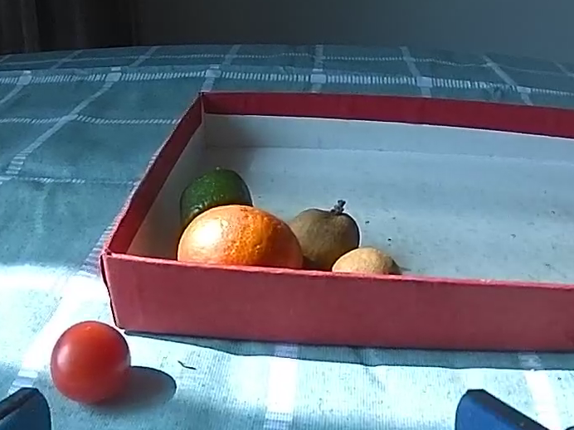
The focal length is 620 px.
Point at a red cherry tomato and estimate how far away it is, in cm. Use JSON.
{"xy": [90, 360], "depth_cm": 18.7}
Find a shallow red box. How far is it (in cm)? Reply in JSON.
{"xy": [467, 308], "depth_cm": 19.8}
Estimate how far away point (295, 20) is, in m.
1.199
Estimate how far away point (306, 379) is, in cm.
20.4
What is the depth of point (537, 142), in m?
0.350
